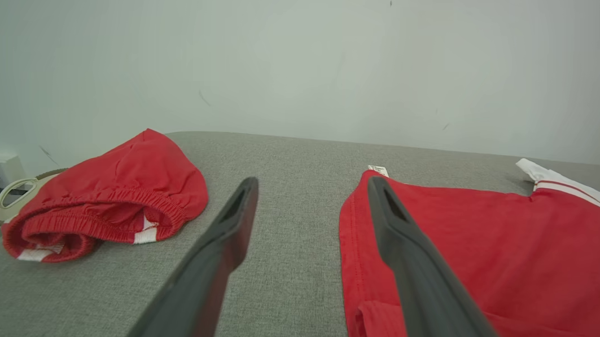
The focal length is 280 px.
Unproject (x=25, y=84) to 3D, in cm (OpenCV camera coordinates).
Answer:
(-64.4, -19.8, 63.1)

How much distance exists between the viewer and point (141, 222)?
25.8 cm

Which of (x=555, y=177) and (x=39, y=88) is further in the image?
(x=39, y=88)

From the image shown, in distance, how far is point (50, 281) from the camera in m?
0.217

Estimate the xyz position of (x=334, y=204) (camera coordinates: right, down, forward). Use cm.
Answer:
(3.6, 3.8, 29.5)

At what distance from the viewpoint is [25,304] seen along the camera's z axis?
0.201m

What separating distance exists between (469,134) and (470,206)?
403 millimetres

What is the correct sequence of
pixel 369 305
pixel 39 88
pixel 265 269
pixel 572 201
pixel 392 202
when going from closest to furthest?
1. pixel 392 202
2. pixel 369 305
3. pixel 265 269
4. pixel 572 201
5. pixel 39 88

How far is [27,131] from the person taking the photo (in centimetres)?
68.5

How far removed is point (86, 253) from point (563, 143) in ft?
2.922

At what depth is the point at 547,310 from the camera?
19.1cm

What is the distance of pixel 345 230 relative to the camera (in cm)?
26.0

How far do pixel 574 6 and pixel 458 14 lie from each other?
0.751ft

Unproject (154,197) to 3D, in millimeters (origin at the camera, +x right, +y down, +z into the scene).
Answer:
(-127, 25, 246)

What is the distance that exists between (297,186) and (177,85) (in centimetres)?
44.0

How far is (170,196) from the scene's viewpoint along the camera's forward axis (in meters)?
0.259

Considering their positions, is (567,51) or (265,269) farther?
(567,51)

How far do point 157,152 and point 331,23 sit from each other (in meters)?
0.416

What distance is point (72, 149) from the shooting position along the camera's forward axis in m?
0.699

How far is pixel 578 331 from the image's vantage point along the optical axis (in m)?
0.176

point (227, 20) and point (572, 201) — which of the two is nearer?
point (572, 201)

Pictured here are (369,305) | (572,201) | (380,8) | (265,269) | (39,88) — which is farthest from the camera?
(39,88)

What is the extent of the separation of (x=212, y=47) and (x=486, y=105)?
599 mm
